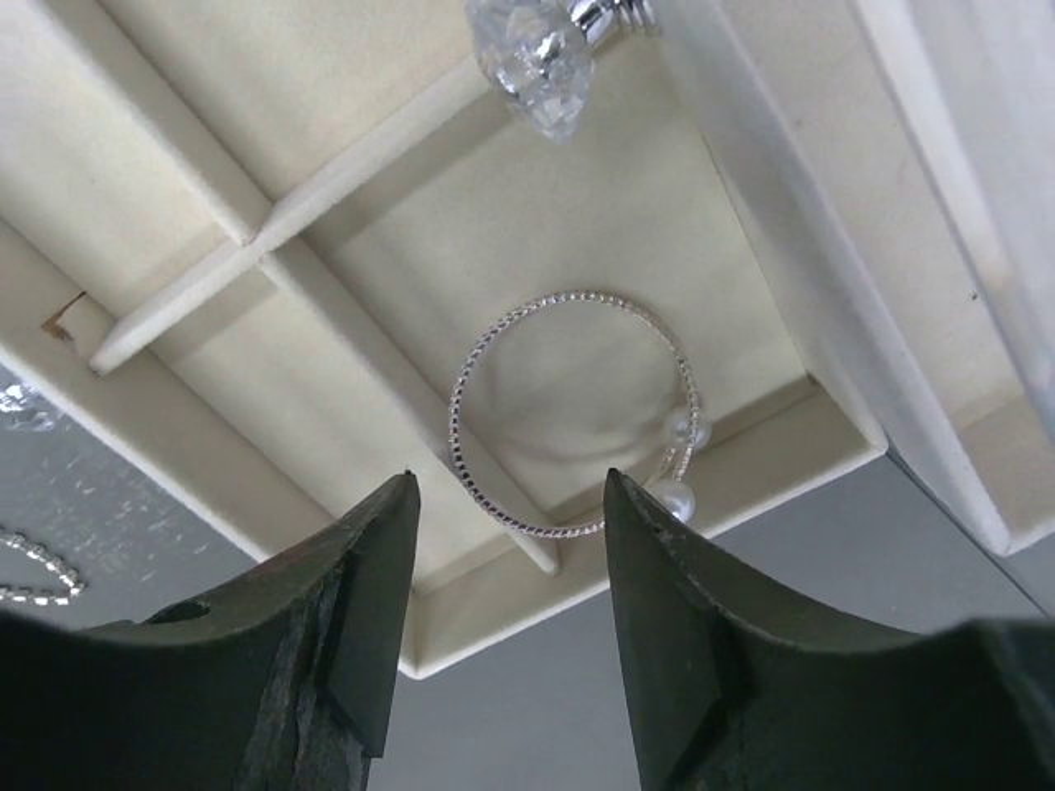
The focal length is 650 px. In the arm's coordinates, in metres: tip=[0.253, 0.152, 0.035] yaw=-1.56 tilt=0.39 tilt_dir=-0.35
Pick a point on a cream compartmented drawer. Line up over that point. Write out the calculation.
Cream compartmented drawer: pixel (330, 330)
Going straight down, the gripper lands at: (502, 446)
Gap right in the picture ≈ -0.036 m
Gap up in the picture ≈ 0.041 m
Picture right, in the arm's axes = (cos(yaw), sin(yaw)) = (cos(-1.56), sin(-1.56)) = (0.011, -1.000)
Picture up, in the arm's axes = (-sin(yaw), cos(yaw)) = (1.000, 0.011)
Move = gap right × picture right + gap up × picture up = -0.036 × (0.011, -1.000) + 0.041 × (1.000, 0.011) = (0.041, 0.036) m
Target = tip + move = (0.253, 0.152) + (0.041, 0.036) = (0.294, 0.188) m
Distance to move = √(0.041² + 0.036²) = 0.055 m
Lined up already (within 0.02 m)? 0.055 ≥ 0.02, so no
